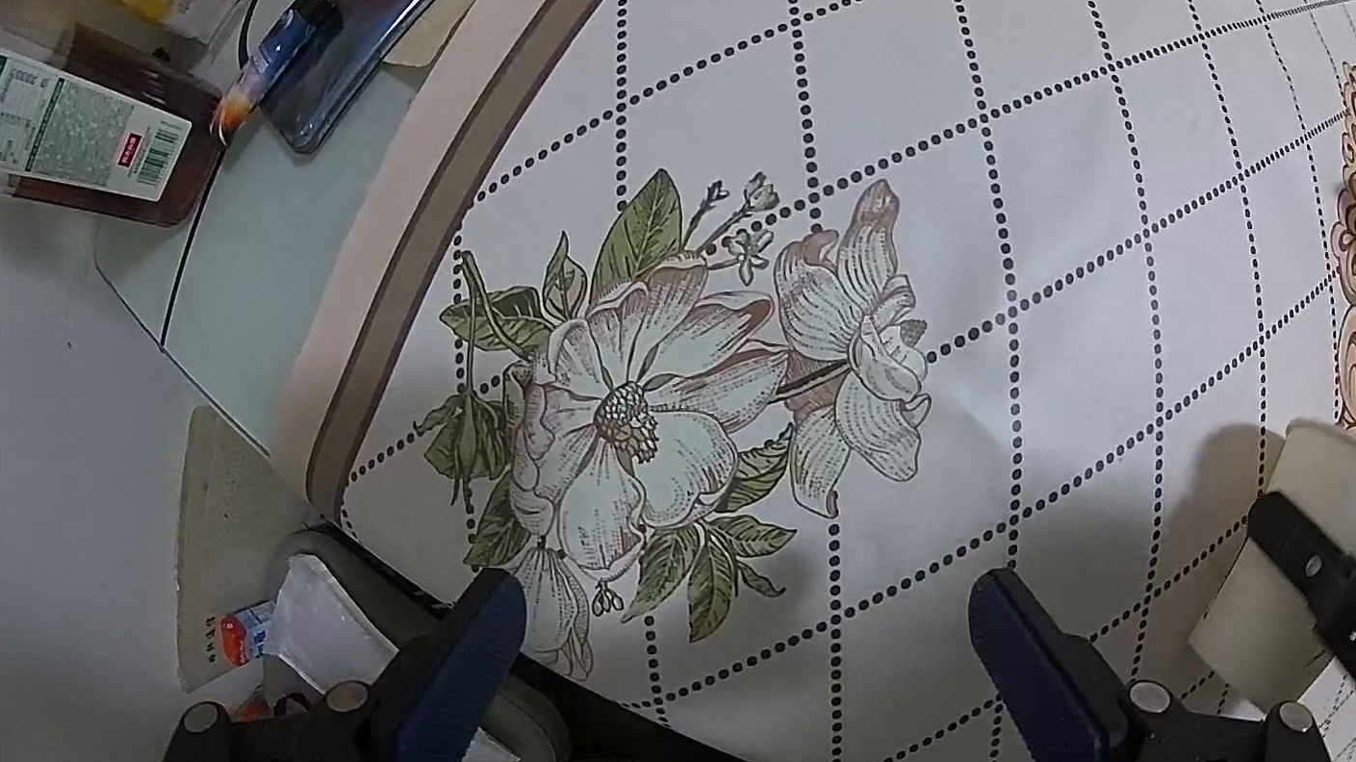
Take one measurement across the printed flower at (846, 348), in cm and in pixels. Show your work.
Actual size: about 3.5 cm
Endpoints: (797, 353), (916, 343)
Size in the image = sqrt((916 - 797)^2 + (353 - 343)^2) = 119 px
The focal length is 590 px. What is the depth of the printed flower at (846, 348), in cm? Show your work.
Distance from the camera = focal length * actual size / size in the image = 590 * 3.5 / 119 = 17.4 cm
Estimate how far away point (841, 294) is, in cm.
16.4
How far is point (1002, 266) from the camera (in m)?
0.161
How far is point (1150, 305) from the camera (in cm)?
15.9
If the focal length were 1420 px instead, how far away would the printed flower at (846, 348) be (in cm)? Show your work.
Distance from the camera = focal length * actual size / size in the image = 1420 * 3.5 / 119 = 41.8 cm
